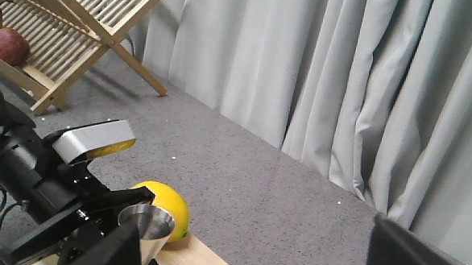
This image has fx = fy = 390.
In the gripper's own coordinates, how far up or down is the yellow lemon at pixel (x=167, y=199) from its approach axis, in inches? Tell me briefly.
It's 6.1 inches down in the gripper's frame.
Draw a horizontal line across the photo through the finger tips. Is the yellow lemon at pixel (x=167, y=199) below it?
No.
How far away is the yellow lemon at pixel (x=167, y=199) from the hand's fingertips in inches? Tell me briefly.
The gap is 14.5 inches.
